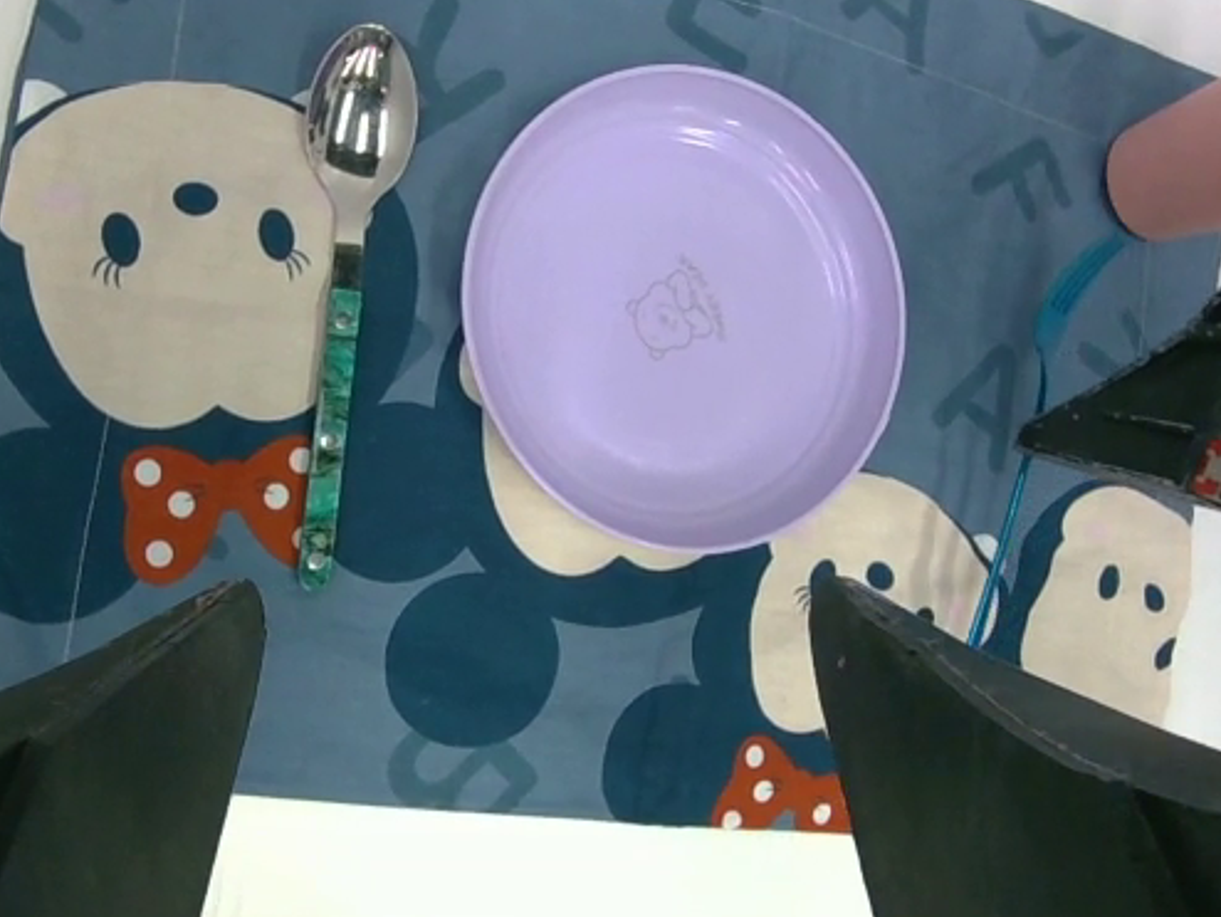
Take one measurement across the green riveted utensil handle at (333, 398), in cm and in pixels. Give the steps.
Actual span ~ 13.3 cm
Opposite edges: (312, 590), (350, 246)
Span in the image = sqrt((350 - 312)**2 + (590 - 246)**2) = 346 px
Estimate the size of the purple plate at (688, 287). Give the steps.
Actual span ~ 19.7 cm
Opposite edges: (520, 133), (843, 480)
Span in the image = sqrt((843 - 520)**2 + (480 - 133)**2) = 474 px
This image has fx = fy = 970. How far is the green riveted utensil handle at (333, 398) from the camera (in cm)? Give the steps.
Depth = focal length * actual span / span in the image = 970 * 13.3 / 346 = 37.3 cm
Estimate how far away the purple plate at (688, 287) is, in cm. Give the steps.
Depth = focal length * actual span / span in the image = 970 * 19.7 / 474 = 40.3 cm
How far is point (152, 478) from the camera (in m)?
0.356
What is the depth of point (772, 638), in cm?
43.4
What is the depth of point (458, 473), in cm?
38.8
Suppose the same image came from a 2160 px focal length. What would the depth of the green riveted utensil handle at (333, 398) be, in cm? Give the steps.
Depth = focal length * actual span / span in the image = 2160 * 13.3 / 346 = 83.0 cm
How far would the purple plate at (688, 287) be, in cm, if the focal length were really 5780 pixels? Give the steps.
Depth = focal length * actual span / span in the image = 5780 * 19.7 / 474 = 240.2 cm
